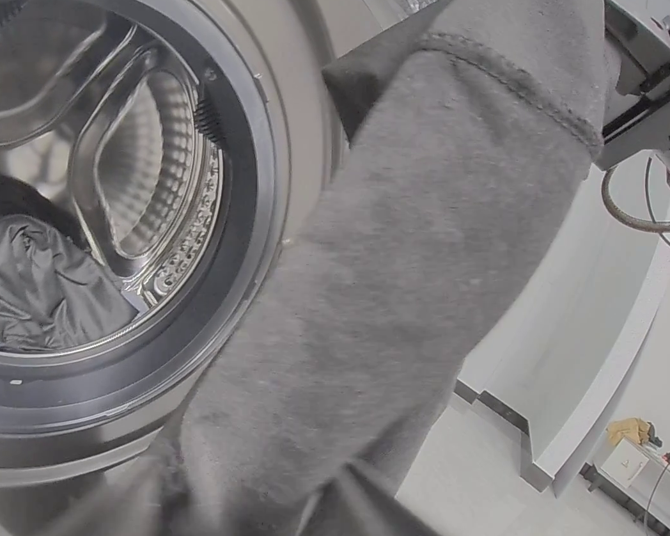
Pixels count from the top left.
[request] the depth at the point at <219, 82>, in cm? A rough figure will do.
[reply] 19
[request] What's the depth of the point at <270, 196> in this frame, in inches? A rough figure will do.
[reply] 10
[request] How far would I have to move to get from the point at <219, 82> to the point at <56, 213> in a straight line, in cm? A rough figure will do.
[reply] 34
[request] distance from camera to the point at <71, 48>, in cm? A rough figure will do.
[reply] 28
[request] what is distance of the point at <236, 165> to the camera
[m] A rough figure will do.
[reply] 0.25
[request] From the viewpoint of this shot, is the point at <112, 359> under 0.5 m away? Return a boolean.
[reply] True
